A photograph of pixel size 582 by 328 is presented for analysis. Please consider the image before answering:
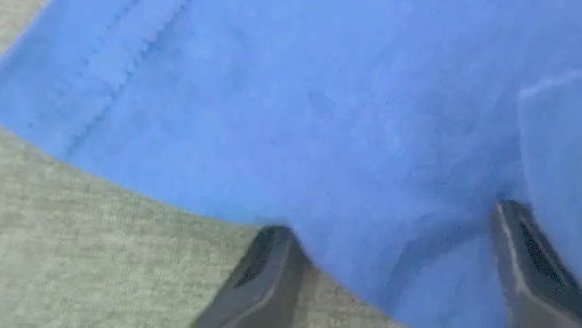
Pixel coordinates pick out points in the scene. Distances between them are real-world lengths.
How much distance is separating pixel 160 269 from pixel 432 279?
0.161 ft

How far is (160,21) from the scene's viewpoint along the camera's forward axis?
0.104 m

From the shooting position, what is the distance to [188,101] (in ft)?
0.334

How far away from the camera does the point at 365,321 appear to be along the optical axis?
0.301 feet

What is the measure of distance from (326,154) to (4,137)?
0.059 metres

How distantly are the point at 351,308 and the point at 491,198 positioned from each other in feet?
0.112

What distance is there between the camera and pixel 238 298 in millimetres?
83

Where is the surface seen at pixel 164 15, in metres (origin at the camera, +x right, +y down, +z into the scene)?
(-0.024, -0.029, 0.104)

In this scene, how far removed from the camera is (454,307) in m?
0.089

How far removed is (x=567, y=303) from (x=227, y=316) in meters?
0.052

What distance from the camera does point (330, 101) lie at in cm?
10.0

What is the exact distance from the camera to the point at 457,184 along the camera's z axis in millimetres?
95

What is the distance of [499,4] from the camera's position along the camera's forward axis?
98 millimetres

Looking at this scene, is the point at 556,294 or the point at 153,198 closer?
the point at 556,294

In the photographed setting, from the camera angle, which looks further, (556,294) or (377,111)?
(377,111)

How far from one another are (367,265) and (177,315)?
1.34 inches

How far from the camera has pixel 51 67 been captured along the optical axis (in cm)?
10.3

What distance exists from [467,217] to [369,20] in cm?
4.5

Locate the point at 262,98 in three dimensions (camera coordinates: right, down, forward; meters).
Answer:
(-0.005, -0.013, 0.101)

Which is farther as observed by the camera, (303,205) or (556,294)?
(303,205)

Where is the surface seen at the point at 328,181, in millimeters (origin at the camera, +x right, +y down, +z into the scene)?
(7, 4, 96)
